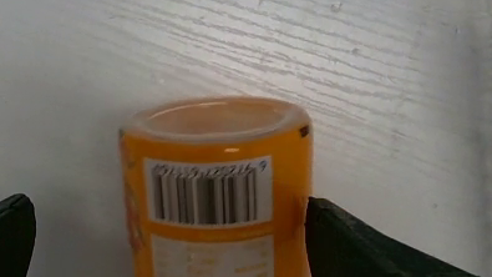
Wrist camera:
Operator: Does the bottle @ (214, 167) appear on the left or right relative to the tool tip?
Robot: Right
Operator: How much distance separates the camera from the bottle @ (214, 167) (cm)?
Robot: 13.4 centimeters
